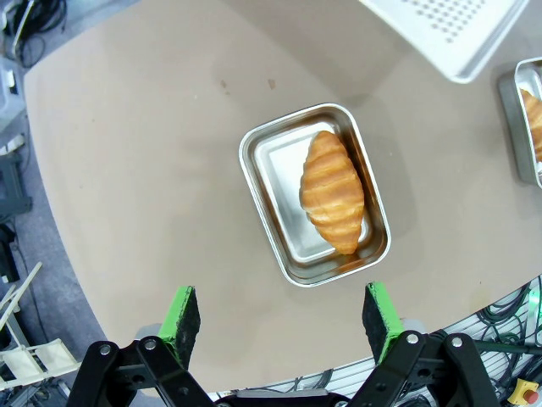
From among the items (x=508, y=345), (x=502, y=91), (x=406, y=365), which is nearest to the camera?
(x=406, y=365)

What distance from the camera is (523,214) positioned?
0.361m

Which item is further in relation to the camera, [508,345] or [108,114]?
[508,345]

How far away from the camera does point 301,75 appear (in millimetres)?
345

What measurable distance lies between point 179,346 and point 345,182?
0.871 feet

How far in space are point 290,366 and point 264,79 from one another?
40.1cm

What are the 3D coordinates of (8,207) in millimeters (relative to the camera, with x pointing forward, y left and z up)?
(1110, 1282, 2)

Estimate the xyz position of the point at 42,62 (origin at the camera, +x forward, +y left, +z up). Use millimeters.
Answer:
(353, 362, 231)

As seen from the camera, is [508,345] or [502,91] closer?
[502,91]

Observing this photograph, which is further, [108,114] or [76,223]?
[76,223]

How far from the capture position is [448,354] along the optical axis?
0.078 meters

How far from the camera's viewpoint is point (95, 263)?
15.92 inches

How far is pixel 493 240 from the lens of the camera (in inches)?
14.58

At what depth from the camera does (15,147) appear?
120.2 centimetres

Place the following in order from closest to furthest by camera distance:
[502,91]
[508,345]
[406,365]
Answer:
[406,365] → [502,91] → [508,345]

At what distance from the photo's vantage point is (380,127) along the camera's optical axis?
1.155ft

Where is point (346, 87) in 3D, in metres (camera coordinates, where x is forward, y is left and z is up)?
(0.345, -0.092, 0.145)

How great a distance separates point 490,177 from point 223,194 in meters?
0.370

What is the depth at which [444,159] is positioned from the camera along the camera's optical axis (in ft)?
1.163

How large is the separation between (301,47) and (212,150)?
16.9cm

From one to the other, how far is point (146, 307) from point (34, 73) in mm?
418

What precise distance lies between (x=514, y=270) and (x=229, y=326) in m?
0.456

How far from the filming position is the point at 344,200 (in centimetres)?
32.3
